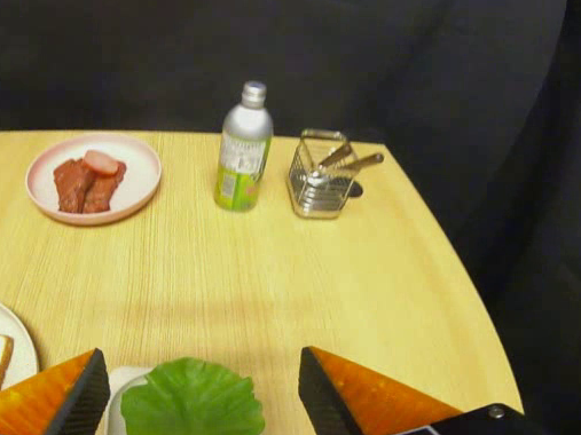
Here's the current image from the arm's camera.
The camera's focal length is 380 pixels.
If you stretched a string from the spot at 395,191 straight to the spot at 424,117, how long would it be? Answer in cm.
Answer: 22.8 cm.
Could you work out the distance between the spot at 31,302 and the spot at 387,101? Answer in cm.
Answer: 73.4 cm.
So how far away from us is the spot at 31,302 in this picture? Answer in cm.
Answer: 33.4 cm.
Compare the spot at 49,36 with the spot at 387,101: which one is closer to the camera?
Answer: The spot at 49,36.
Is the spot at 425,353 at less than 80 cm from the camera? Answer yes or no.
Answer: Yes.
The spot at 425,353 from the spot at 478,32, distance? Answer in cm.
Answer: 68.3 cm.
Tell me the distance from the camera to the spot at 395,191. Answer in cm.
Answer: 67.7 cm.
